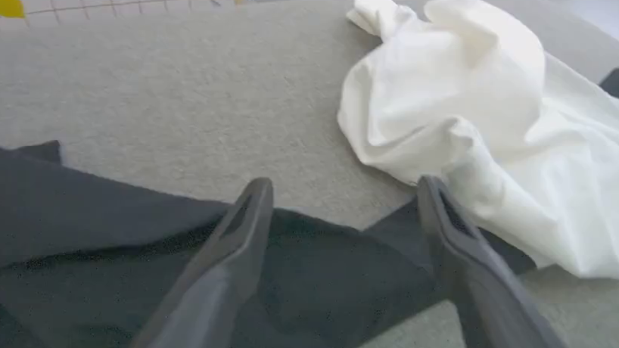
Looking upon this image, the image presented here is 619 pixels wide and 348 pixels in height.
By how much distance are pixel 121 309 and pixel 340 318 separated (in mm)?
89

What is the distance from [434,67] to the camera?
23.3cm

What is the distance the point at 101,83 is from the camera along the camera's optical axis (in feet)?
0.773

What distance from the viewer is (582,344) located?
18.0 centimetres

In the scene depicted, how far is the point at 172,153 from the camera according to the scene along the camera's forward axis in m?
0.207

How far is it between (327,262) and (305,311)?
0.082 feet

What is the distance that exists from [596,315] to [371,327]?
0.133 m

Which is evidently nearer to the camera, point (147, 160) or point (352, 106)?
point (147, 160)

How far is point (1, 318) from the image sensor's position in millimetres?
143

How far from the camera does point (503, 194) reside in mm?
174

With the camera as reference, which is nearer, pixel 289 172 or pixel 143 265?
pixel 143 265

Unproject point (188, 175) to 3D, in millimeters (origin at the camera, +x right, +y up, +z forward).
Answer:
(-64, 0, 199)

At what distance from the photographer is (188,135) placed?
0.714 ft

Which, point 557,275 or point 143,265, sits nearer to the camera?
point 143,265

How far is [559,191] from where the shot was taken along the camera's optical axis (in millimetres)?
192

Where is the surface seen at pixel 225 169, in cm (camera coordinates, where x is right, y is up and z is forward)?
(-4.6, 0.3, 20.5)

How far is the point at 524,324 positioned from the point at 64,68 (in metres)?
0.282

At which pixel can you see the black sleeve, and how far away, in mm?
(75, 260), 159 mm
